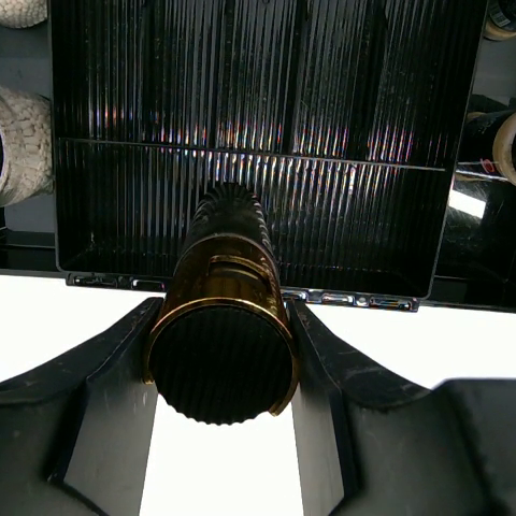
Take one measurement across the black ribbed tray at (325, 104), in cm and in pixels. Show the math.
Real span ≈ 21.7 cm
Edges: (57, 148), (456, 148)
Span in the image = 456 − 57 = 399 px
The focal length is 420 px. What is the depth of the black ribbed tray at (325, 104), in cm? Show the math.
Depth = focal length × real span / span in the image = 420 × 21.7 / 399 = 22.8 cm
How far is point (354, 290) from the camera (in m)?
0.243
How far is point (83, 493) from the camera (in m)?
0.073
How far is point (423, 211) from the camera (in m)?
0.247
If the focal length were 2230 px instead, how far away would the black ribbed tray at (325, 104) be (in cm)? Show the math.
Depth = focal length × real span / span in the image = 2230 × 21.7 / 399 = 121.3 cm
